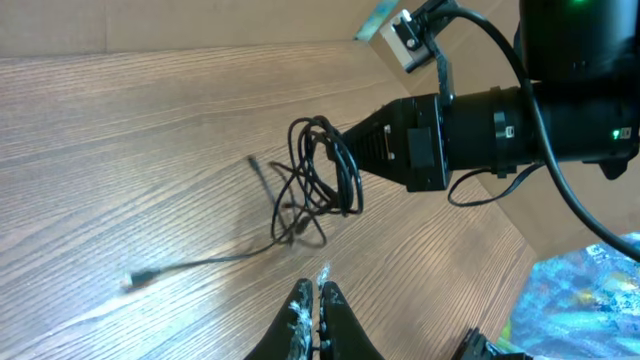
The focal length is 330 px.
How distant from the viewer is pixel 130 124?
489 millimetres

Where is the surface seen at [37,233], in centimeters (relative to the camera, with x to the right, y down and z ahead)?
(-32.4, 6.1, 36.7)

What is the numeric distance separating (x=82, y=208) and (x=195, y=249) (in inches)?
5.73

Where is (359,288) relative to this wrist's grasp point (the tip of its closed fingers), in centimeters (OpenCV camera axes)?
(6.5, 14.7, 44.8)

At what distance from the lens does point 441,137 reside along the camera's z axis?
0.219 meters

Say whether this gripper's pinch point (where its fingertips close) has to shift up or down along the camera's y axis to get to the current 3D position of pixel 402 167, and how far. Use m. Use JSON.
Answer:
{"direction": "up", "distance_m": 0.043}

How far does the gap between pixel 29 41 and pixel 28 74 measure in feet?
0.151

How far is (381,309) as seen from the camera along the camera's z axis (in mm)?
544

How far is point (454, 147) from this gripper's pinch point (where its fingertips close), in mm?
174

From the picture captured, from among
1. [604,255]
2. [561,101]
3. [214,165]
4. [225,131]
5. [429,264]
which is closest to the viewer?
[561,101]

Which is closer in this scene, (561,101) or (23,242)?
(561,101)

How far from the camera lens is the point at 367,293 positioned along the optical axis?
21.53 inches

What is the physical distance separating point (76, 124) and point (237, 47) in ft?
1.194

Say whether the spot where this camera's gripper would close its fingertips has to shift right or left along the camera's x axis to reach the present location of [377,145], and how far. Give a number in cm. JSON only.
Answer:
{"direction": "right", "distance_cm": 4.6}

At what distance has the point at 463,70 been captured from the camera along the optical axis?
85.1 cm

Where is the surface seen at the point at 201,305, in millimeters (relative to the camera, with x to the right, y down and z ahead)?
(-153, 160, 413)

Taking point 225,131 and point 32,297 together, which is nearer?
point 32,297

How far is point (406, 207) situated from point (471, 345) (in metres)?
0.282

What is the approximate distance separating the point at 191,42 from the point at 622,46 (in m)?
0.638

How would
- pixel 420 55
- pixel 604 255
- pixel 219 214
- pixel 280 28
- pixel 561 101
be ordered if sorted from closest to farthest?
1. pixel 561 101
2. pixel 420 55
3. pixel 219 214
4. pixel 280 28
5. pixel 604 255

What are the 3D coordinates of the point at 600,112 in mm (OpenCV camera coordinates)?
(168, -41, 193)

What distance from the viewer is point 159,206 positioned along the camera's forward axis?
45.0 cm

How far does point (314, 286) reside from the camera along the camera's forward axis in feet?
1.659

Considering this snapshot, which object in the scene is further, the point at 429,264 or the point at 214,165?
the point at 429,264

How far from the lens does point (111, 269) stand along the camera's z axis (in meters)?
0.385

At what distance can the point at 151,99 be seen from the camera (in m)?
0.529

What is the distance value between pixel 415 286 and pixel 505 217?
0.448m
